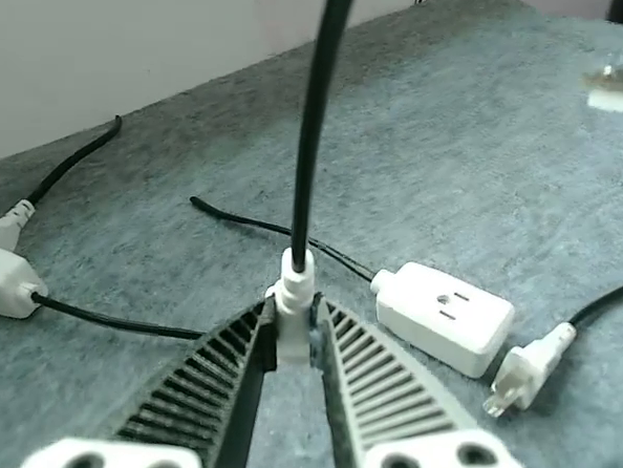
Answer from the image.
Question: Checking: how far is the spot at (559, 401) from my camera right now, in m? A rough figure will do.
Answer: approx. 0.18 meters

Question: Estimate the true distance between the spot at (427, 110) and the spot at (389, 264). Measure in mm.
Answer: approx. 166 millimeters

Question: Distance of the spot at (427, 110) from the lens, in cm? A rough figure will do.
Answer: approx. 35 centimeters

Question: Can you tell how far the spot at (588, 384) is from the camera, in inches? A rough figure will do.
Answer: approx. 7 inches

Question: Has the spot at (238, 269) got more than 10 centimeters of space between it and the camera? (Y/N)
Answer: Y

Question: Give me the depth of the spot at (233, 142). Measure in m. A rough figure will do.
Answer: approx. 0.34 meters

